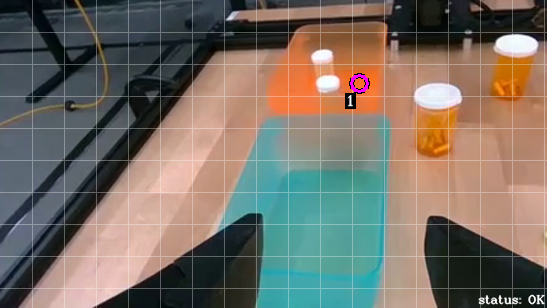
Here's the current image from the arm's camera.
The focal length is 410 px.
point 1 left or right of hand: Right
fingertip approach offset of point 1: 37.7 centimetres
